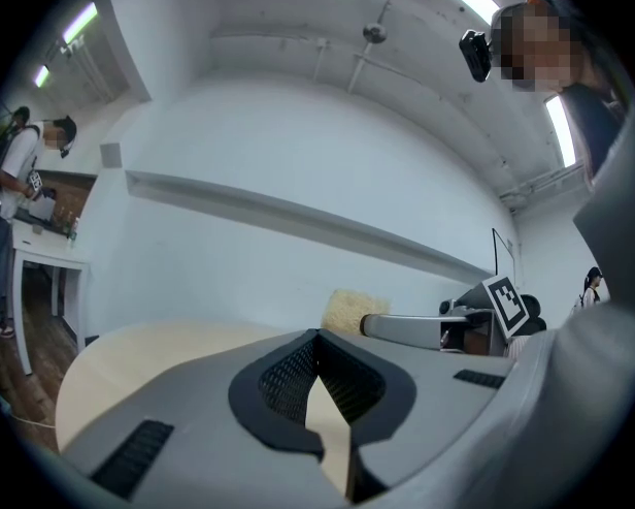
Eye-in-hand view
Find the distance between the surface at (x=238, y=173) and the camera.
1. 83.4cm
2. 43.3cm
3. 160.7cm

1

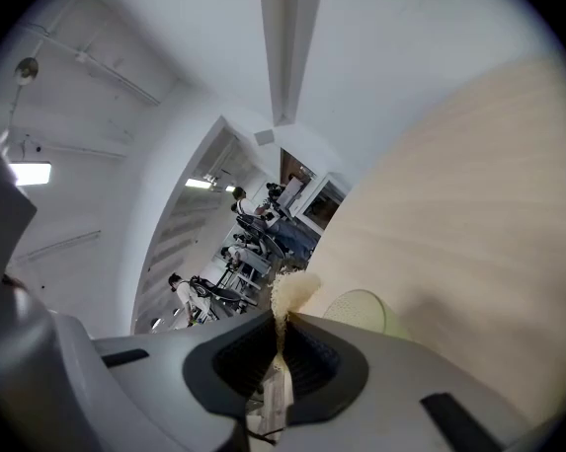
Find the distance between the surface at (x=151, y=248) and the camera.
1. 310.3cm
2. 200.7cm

2

